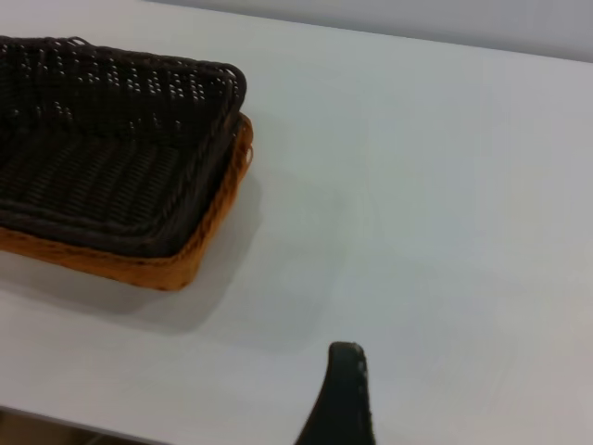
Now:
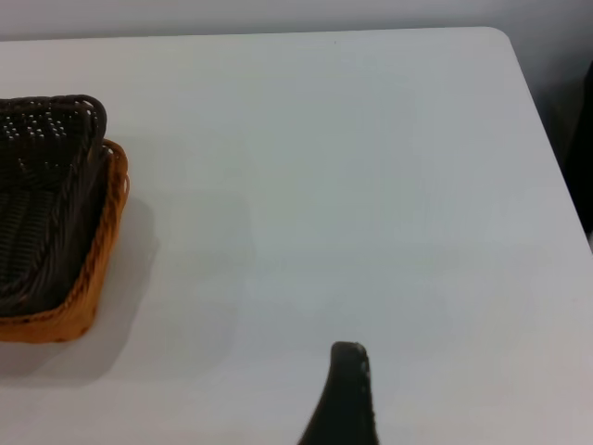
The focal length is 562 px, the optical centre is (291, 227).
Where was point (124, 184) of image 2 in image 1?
[247, 156]
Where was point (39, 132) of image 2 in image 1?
[179, 91]
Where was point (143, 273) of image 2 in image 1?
[245, 243]
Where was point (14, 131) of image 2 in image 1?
[157, 86]
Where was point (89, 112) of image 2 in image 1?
[231, 81]
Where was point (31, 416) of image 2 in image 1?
[122, 352]
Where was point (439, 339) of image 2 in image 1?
[528, 376]
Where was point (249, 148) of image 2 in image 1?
[367, 146]
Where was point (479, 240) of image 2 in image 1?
[588, 286]
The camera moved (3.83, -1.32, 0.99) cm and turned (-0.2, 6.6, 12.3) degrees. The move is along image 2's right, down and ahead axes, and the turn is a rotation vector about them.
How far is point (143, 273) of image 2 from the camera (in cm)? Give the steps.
Same point in image 1: (245, 243)
Lens distortion: small
With the camera's turn undone = (245, 243) rotated by (0.2, -6.6, -12.3) degrees = (184, 258)
Shift in x = 184 - 143 = 41 px
Pixels from centre = 184 - 291 = -107 px
Depth = (focal length * move right - pixels from centre * move ahead) / shift = (562 * 3.83 - (-107) * 0.99) / 41 = (2152.46 - (-105.93)) / 41 = 2258.39 / 41 = 55.1 cm
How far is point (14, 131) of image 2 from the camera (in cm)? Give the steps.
Same point in image 1: (157, 86)
Lens distortion: small
With the camera's turn undone = (157, 86) rotated by (0.2, -6.6, -12.3) degrees = (58, 119)
Shift in x = 58 - 14 = 44 px
Pixels from centre = 58 - 291 = -233 px
Depth = (focal length * move right - pixels from centre * move ahead) / shift = (562 * 3.83 - (-233) * 0.99) / 44 = (2152.46 - (-230.67)) / 44 = 2383.13 / 44 = 54.2 cm
